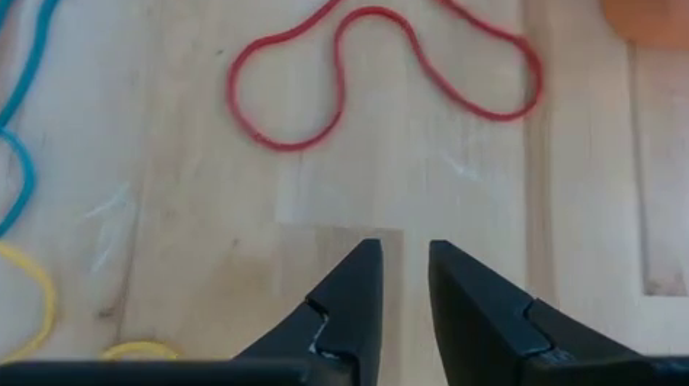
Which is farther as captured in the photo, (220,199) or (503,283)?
(220,199)

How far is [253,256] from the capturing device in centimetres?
15.7

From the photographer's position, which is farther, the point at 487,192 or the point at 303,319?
the point at 487,192

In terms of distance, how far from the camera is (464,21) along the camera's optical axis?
0.174 metres

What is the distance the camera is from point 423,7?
6.84 inches

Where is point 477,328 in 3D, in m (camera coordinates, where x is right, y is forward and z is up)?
(0.022, 0.076, -0.022)

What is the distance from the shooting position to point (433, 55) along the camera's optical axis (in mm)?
171

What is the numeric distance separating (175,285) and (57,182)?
51 mm

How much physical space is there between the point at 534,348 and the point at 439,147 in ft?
0.367

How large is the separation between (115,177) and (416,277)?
10.4 cm

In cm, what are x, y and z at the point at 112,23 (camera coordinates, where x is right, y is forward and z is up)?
(-8.0, 16.6, 5.8)

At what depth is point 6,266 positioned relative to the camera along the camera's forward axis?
0.499 feet

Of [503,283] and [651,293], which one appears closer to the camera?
[503,283]

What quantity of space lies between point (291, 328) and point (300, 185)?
98 millimetres

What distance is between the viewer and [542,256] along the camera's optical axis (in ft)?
0.532

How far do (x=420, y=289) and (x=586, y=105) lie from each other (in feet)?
0.306

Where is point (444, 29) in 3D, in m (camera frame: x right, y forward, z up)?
(0.037, 0.173, 0.061)

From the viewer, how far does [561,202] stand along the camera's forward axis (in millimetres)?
165

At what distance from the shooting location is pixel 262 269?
0.156m

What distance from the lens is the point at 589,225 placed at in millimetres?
165

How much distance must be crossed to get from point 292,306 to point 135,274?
0.166 ft
